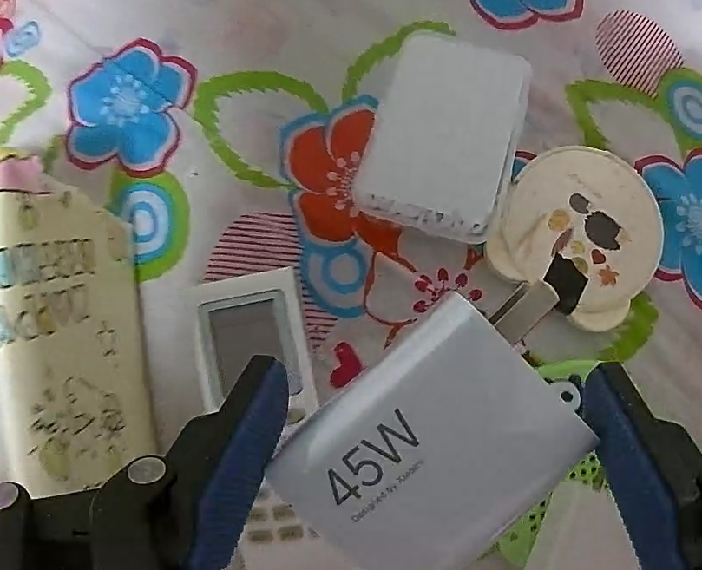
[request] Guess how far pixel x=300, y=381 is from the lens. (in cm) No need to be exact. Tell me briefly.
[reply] It's about 20 centimeters away.
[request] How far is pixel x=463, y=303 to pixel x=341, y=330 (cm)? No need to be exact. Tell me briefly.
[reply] Roughly 12 centimeters in a straight line.
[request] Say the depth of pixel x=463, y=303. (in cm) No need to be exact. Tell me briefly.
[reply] Close to 10 centimeters.
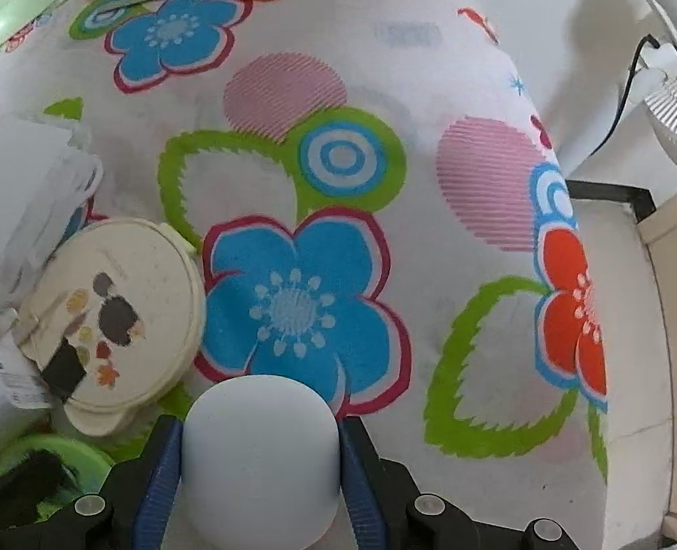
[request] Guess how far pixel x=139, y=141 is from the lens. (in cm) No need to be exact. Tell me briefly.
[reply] It's about 16 centimeters away.
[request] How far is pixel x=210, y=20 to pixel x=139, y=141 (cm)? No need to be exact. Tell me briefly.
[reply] Roughly 9 centimeters in a straight line.
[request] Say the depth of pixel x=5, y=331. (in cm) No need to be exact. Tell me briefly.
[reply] Close to 12 centimeters.
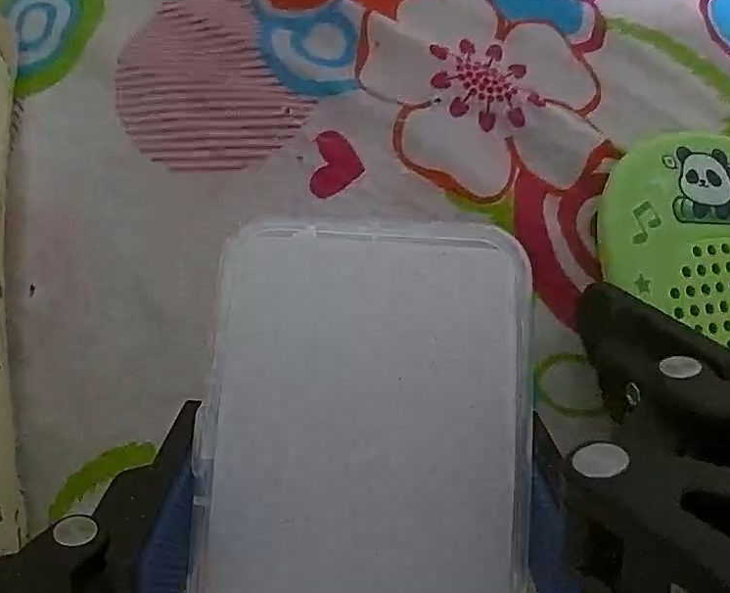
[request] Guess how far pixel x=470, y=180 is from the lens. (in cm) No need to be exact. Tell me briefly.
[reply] It's about 15 centimeters away.
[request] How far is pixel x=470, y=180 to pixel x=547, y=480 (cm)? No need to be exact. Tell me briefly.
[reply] Roughly 8 centimeters in a straight line.
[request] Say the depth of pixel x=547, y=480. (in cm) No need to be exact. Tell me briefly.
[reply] Close to 9 centimeters.
